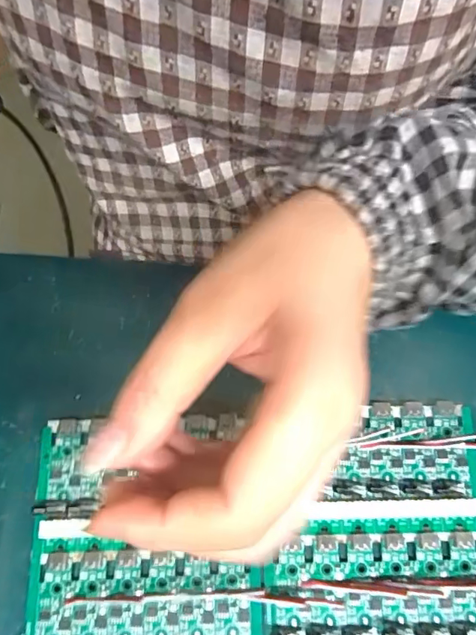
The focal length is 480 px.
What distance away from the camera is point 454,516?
0.214 meters

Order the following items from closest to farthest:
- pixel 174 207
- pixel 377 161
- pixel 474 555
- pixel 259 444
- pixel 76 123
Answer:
pixel 259 444
pixel 377 161
pixel 474 555
pixel 76 123
pixel 174 207

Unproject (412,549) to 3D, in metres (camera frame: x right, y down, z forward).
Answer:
(0.082, 0.108, 0.209)

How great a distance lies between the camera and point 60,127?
0.295m

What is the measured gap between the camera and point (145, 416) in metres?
0.140

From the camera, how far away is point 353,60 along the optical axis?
0.197 meters

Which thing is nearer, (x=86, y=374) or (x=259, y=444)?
(x=259, y=444)

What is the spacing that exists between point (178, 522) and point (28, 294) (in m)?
0.193

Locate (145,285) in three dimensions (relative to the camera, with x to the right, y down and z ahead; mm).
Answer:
(-51, -15, 280)

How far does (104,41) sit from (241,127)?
62mm

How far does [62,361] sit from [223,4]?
175 mm

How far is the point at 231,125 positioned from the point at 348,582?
212mm

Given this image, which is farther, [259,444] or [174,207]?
[174,207]

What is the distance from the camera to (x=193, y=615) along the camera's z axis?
20.2 cm

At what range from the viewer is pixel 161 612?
0.203 m

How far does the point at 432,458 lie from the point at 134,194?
0.748 ft

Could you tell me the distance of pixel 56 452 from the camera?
238 millimetres

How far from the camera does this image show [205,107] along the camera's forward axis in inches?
8.70

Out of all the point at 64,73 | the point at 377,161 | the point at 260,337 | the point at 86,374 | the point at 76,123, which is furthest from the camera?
the point at 76,123

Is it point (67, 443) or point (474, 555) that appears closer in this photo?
point (474, 555)

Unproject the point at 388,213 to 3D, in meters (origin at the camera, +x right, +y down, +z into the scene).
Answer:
(0.054, -0.035, 0.176)

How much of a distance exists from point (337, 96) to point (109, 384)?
17.1cm

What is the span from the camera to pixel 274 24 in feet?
0.636
